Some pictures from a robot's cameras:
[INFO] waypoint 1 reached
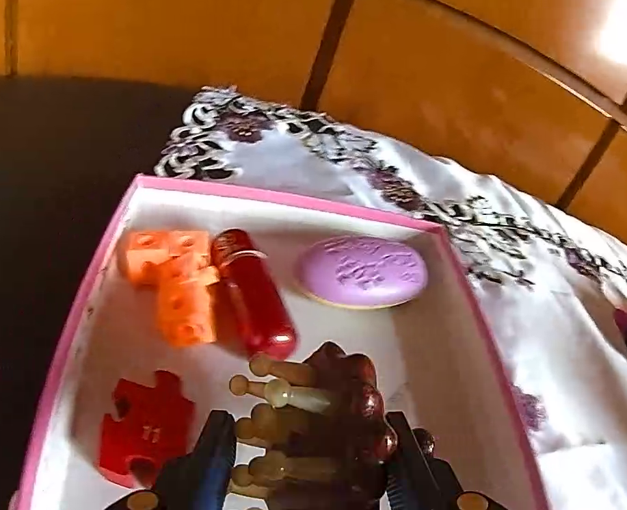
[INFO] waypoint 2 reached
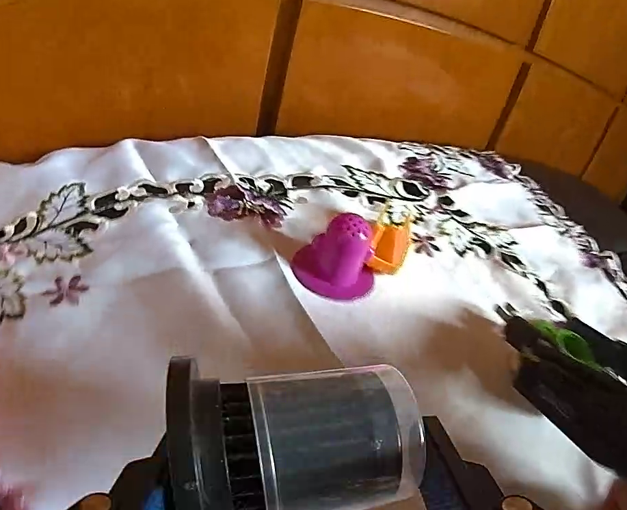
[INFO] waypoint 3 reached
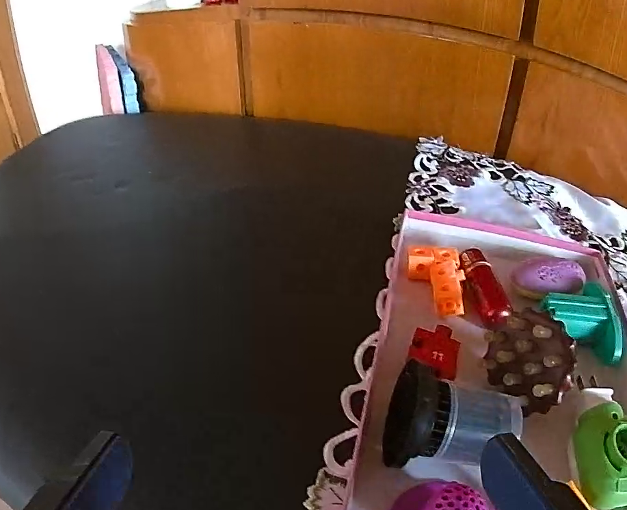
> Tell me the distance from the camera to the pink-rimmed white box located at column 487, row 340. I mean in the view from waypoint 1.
About 7.7 inches
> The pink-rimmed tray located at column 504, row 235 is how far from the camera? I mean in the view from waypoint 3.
About 13.2 inches
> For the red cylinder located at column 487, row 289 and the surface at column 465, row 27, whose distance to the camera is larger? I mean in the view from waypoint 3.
The surface at column 465, row 27
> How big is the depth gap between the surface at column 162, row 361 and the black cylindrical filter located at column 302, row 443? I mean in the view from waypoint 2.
About 3.9 inches
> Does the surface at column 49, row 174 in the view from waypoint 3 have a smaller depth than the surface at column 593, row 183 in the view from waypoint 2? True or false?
True
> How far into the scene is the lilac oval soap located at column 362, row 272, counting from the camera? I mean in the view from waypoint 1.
About 8.1 inches
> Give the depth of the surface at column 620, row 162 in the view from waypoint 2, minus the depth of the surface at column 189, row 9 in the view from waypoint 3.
11.7 inches
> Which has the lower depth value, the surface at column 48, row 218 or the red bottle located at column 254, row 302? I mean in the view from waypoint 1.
The red bottle located at column 254, row 302
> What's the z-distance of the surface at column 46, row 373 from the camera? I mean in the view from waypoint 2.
About 6.6 inches
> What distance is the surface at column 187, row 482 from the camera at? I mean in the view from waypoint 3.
About 7.9 inches
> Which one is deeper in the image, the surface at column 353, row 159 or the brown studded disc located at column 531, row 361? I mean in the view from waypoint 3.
The surface at column 353, row 159
